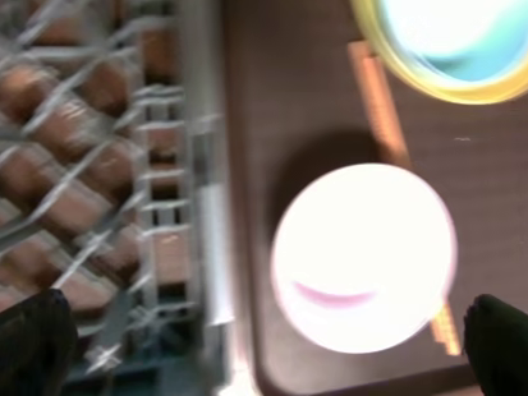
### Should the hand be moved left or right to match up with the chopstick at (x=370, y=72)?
right

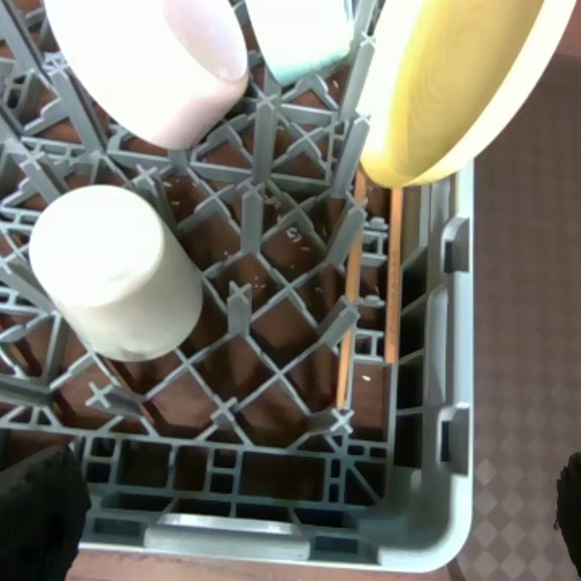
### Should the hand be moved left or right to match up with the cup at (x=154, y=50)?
left

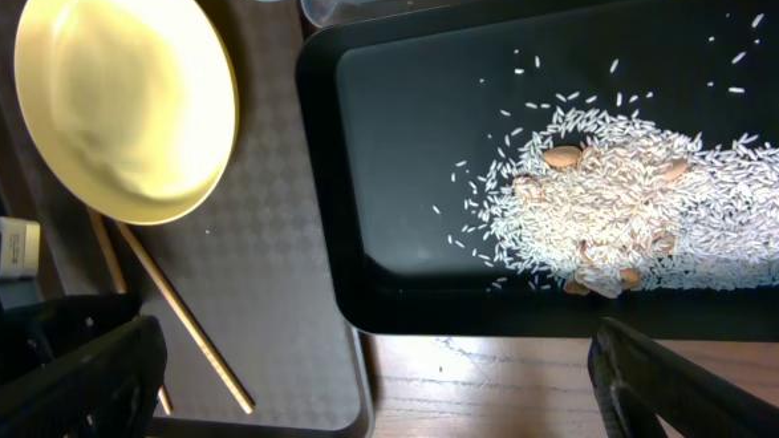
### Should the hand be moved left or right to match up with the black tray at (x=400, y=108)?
right

